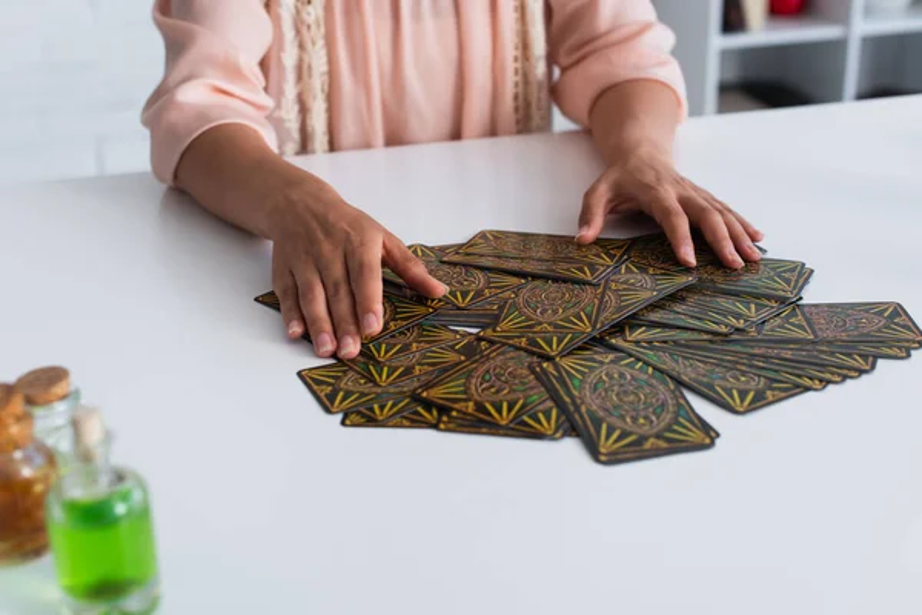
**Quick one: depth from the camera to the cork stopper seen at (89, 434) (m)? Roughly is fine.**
0.87 metres.

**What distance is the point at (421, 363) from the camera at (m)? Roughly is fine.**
1.13 metres.

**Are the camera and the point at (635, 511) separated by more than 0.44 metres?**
Yes.

